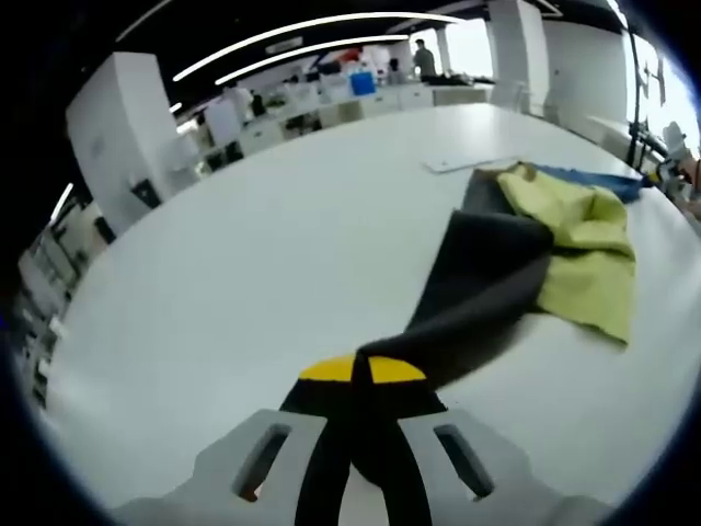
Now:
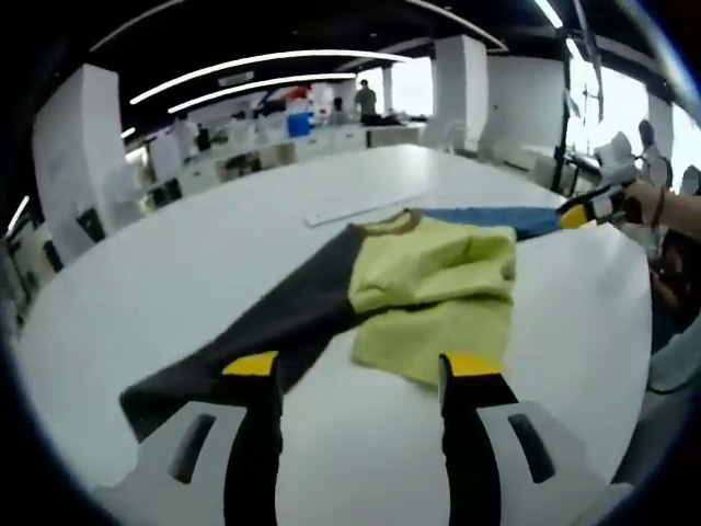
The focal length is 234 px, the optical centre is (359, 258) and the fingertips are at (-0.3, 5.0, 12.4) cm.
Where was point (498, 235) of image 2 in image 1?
[612, 197]
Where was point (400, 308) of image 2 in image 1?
[554, 254]
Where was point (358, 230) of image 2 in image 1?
[491, 177]
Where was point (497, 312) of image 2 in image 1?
[622, 267]
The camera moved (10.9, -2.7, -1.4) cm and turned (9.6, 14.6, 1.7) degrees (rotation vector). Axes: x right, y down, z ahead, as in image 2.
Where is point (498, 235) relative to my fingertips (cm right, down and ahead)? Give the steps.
In image 1: (612, 197)
Lens distortion: too large to triangulate
Depth ≈ 26.6 cm
Right of the camera ≈ 18.2 cm
Down from the camera ≈ -3.1 cm
From the fingertips = (right, down, depth) - fingertips = (18.2, -3.1, 26.6) - (-0.3, 5.0, 12.4) = (18.5, -8.1, 14.2) cm
Is that point where the fingertips would close? no
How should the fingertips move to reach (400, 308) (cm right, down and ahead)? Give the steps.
In image 1: (554, 254)
Lens distortion: too large to triangulate
Depth ≈ 23.7 cm
Right of the camera = (x - centre x) * depth / focal length = (400 - 359) * 23.7 / 234 = 4.2 cm
Down from the camera = (y - centre y) * depth / focal length = (308 - 258) * 23.7 / 234 = 5.1 cm
From the fingertips = (right, down, depth) - fingertips = (4.2, 5.1, 23.7) - (-0.3, 5.0, 12.4) = (4.5, 0.1, 11.3) cm
Is that point where the fingertips would close? no
